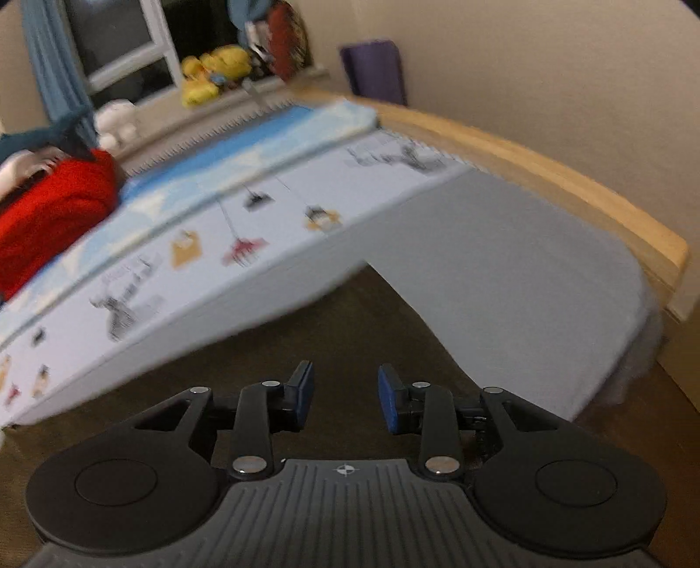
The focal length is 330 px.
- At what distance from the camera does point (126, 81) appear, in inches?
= 56.3
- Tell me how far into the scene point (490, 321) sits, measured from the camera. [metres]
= 0.315
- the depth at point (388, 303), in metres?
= 0.364
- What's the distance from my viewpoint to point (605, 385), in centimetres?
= 24.0
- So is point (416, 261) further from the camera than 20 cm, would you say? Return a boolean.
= True
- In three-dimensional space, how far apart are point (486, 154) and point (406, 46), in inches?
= 34.0
